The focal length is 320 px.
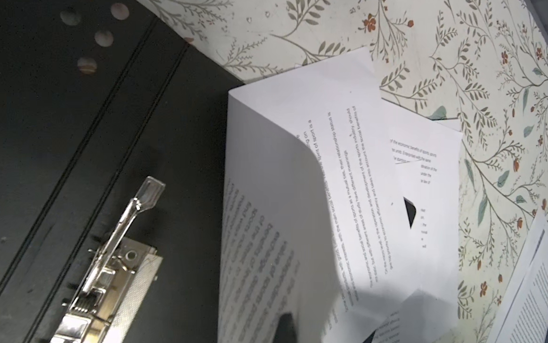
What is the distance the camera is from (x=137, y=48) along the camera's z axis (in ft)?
0.541

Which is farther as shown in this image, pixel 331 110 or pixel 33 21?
pixel 331 110

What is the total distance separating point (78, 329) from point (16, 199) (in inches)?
2.47

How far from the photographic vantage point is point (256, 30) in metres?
0.200

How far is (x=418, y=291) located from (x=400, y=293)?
0.091 feet

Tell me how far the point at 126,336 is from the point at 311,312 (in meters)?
0.137

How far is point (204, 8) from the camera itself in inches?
7.22

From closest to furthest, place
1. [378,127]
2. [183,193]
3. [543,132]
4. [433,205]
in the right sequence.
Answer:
[183,193], [378,127], [433,205], [543,132]

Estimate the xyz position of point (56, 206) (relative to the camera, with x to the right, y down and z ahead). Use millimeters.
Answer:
(-101, 14, 158)

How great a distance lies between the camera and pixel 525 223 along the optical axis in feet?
1.337

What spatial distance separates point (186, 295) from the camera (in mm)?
193

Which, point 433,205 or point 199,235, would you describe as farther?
point 433,205

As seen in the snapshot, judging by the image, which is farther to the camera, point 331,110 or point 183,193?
point 331,110

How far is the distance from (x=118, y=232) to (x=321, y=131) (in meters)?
0.142

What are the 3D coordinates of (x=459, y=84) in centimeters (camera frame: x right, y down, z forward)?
(19.2, -8.4, 31.1)

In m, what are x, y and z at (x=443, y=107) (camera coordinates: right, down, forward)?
(0.169, -0.060, 0.303)

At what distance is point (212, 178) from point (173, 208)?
0.088 ft

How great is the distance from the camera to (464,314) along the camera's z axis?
35.0cm

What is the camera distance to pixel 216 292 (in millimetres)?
202

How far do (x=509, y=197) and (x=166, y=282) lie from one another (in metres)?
0.407

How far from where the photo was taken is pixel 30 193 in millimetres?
152

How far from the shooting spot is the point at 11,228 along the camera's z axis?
150 millimetres

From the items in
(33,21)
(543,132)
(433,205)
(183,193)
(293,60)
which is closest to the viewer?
(33,21)
